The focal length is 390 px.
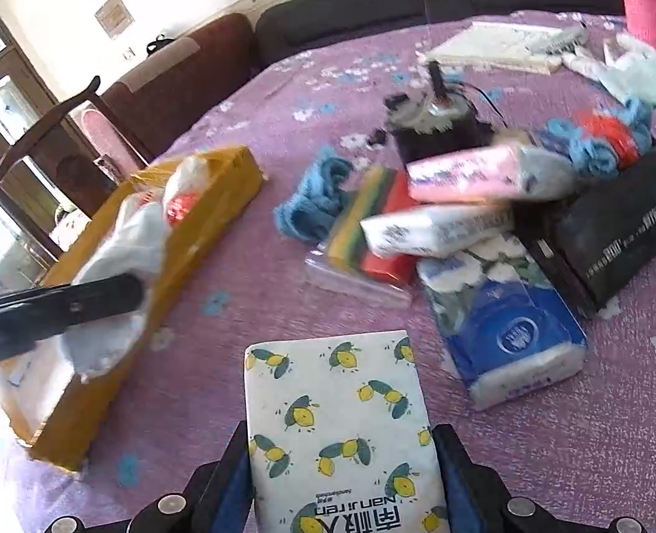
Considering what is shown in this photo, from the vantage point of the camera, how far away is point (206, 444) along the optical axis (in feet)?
0.604

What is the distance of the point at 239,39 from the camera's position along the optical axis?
1.667 metres

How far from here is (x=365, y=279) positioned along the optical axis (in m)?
0.214

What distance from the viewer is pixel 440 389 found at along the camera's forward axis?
0.521 feet

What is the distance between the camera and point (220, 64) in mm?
1580

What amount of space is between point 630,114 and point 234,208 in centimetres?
30.6

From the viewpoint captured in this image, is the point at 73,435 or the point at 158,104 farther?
the point at 158,104

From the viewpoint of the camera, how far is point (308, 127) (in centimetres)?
40.6

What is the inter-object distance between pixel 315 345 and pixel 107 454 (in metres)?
0.202

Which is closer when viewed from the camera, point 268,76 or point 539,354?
point 539,354

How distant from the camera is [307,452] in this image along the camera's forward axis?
3.60 inches

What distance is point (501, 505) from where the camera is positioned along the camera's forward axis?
66 mm

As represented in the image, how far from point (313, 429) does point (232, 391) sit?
12.2cm

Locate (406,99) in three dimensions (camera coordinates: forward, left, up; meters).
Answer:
(0.255, -0.054, 0.122)

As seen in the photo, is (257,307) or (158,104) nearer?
(257,307)

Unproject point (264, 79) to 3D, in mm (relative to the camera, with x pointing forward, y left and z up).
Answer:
(691, 126, 374)

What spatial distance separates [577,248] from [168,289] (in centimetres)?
27.3

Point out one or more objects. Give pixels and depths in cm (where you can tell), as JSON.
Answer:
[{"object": "box", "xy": [199, 211], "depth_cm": 30.0}, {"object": "lemon-print tissue pack", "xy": [342, 449], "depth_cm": 9.1}, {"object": "pink cup", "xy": [648, 5]}]
